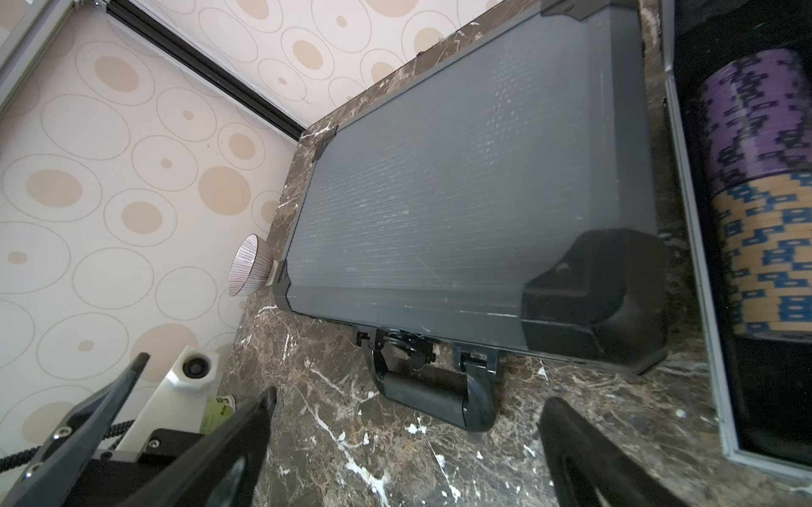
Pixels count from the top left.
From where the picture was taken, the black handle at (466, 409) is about 21.3 cm away.
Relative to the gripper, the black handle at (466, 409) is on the right.
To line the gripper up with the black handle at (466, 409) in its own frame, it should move 4.6 cm to the right and 10.6 cm down.
